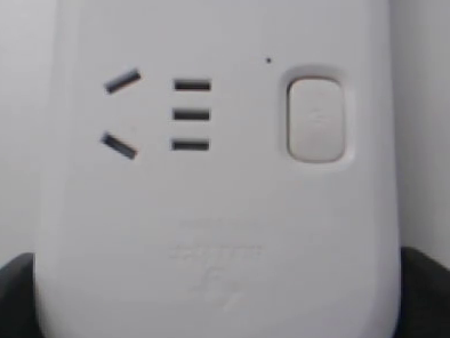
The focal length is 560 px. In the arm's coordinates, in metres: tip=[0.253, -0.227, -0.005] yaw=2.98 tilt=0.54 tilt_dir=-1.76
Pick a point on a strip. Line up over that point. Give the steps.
Strip: pixel (213, 201)
Where the gripper would land: (218, 314)
Offset right in the picture ≈ -0.002 m
Offset up in the picture ≈ 0.022 m
Picture right, in the arm's axes = (cos(yaw), sin(yaw)) = (cos(2.98), sin(2.98)) = (-0.987, 0.161)
Picture up, in the arm's axes = (-sin(yaw), cos(yaw)) = (-0.161, -0.987)
Move = offset right × picture right + offset up × picture up = -0.002 × (-0.987, 0.161) + 0.022 × (-0.161, -0.987) = (-0.002, -0.022) m
Goal = tip + move = (0.253, -0.227) + (-0.002, -0.022) = (0.251, -0.249) m
Length of the move = √((-0.002)² + (-0.022)²) = 0.022 m
Lined up to begin with (within 0.02 m)? 0.022 ≥ 0.02, so no
